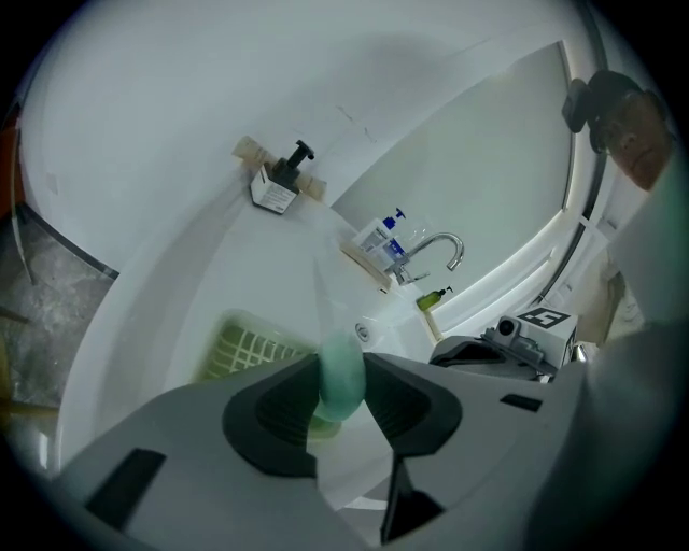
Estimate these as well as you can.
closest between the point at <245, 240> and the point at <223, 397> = the point at <223, 397>
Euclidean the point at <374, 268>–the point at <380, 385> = 40 cm
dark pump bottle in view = YES
